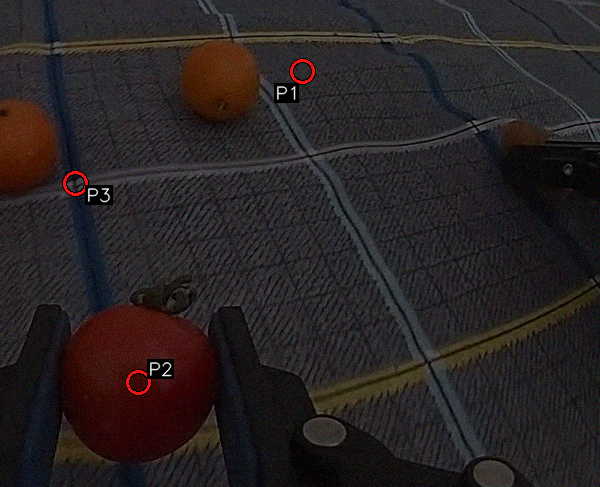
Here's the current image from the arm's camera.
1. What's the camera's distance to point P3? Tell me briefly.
About 21.3 cm from the camera.
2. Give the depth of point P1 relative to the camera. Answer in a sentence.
I'd say 30.9 cm.
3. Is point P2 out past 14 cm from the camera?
No
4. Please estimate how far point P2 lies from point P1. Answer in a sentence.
I'd say 24.8 cm.
